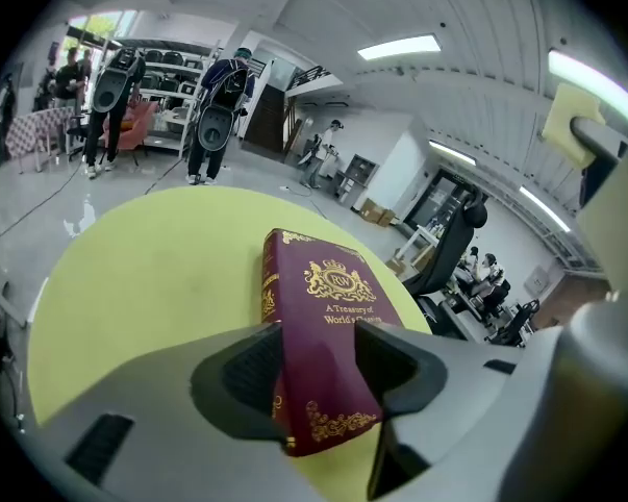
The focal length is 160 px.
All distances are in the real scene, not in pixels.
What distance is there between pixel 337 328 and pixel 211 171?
237.5 cm

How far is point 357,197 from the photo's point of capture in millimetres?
3450

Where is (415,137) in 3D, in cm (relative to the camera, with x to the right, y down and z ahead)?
(229.5, -257.1, 269.9)

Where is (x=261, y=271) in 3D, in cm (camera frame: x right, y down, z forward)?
(-6.1, 2.4, 17.9)

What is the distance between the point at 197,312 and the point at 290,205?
13.27 inches

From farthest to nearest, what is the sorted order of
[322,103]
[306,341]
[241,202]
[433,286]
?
[322,103]
[433,286]
[241,202]
[306,341]

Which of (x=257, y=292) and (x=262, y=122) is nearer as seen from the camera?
(x=257, y=292)

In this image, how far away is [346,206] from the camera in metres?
3.655

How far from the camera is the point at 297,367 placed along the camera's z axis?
9.1 centimetres

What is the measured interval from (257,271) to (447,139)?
4.533 m

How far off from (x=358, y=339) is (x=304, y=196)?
9.904 feet

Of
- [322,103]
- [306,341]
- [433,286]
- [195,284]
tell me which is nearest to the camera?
[306,341]

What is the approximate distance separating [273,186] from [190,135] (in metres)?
1.680

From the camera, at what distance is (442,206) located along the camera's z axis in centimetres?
374.0

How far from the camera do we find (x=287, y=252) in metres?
0.179

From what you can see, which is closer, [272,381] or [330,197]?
[272,381]

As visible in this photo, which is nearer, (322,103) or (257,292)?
(257,292)

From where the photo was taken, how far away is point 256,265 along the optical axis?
0.644ft

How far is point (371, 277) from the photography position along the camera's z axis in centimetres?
22.3

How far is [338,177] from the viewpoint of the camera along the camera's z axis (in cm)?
372.1

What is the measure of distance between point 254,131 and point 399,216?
4954mm

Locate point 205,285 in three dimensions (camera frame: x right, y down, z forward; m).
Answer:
(-0.111, 0.036, 0.141)

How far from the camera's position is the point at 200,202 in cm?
23.1
